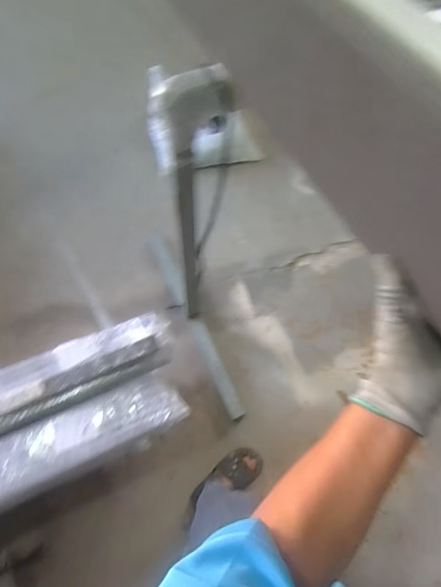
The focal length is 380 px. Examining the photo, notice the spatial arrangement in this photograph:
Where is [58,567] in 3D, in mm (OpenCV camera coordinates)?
(-454, 768, 1060)

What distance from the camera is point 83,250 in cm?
146.9

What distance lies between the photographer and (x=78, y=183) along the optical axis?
1568mm

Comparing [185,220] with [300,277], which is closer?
[185,220]

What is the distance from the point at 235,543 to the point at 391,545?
3.582ft

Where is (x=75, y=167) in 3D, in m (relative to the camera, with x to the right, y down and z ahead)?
(-0.607, -0.528, 1.582)

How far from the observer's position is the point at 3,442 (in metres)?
0.905

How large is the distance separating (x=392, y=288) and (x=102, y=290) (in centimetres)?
124.5

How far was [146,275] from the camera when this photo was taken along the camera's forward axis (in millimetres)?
1430

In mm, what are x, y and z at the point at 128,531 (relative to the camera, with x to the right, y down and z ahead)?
(-283, 730, 1159)

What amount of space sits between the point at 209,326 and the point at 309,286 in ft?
1.457

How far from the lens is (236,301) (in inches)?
56.36

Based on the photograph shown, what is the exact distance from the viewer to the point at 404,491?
44.40 inches

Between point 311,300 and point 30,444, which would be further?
point 311,300

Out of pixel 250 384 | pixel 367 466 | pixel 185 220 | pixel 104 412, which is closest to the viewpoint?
pixel 367 466

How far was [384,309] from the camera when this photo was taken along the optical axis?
33.2cm

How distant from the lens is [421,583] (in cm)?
106.5

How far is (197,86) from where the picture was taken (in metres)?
0.571

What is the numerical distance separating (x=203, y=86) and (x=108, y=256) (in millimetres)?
984

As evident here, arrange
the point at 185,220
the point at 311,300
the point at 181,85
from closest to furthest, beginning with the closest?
the point at 181,85 < the point at 185,220 < the point at 311,300

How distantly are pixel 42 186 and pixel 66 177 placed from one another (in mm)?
105

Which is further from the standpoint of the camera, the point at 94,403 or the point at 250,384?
the point at 250,384

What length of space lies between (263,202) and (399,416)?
1243mm
